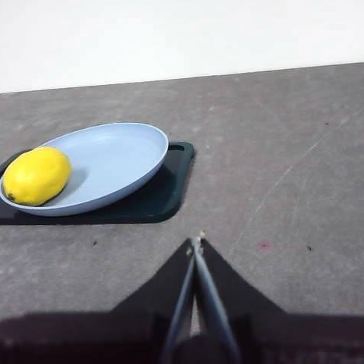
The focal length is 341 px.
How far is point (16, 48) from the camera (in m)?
0.78
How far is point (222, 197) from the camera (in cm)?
36.8
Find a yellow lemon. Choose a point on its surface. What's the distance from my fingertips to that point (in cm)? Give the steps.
Where the fingertips would meet: pixel (198, 262), depth ≈ 12.3 cm
Yellow lemon: pixel (36, 174), depth ≈ 35.5 cm
Ahead = object depth − fingertip depth = 35.5 − 12.3 = 23.2 cm
Right of the fingertips ≈ -16.5 cm
Down from the fingertips ≈ -3.6 cm
Distance = √(ahead² + right² + down²) = √(23.2² + (-16.5)² + (-3.6)²) = 28.7 cm
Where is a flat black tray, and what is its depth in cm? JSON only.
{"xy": [167, 198], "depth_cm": 36.7}
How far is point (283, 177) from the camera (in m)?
0.39
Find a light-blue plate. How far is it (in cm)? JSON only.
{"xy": [117, 155], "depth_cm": 44.9}
